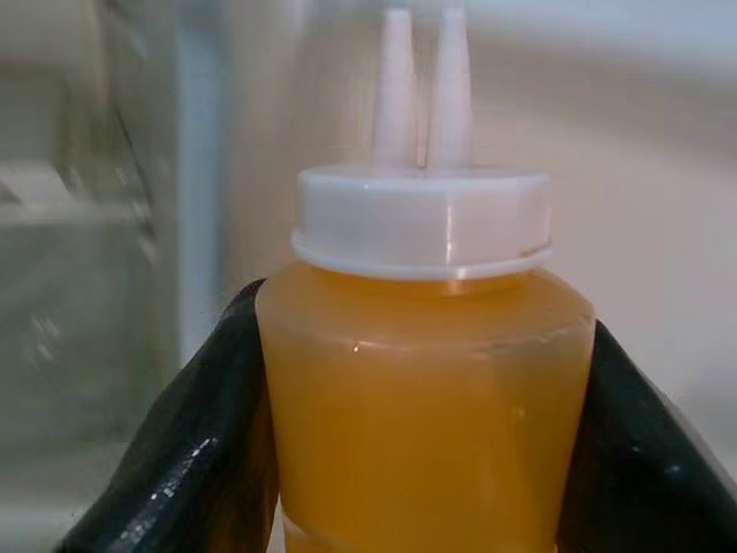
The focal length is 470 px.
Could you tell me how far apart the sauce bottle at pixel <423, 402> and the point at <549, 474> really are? 22 mm.
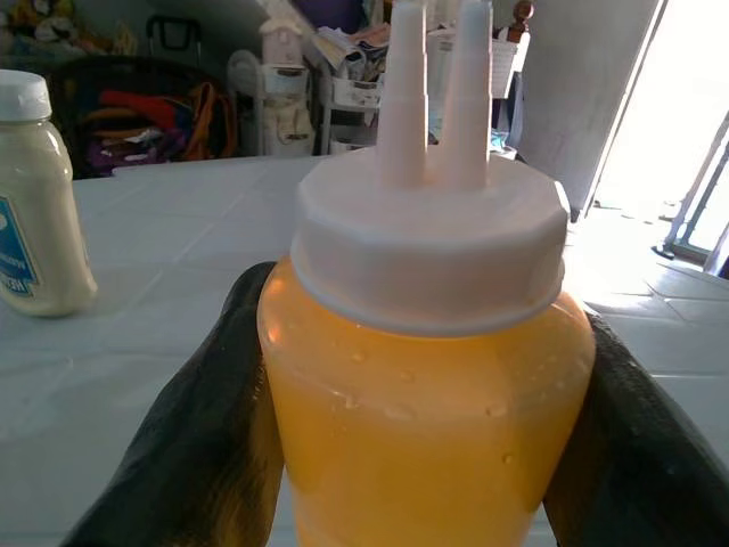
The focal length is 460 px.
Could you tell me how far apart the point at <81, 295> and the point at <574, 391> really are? 317 mm.
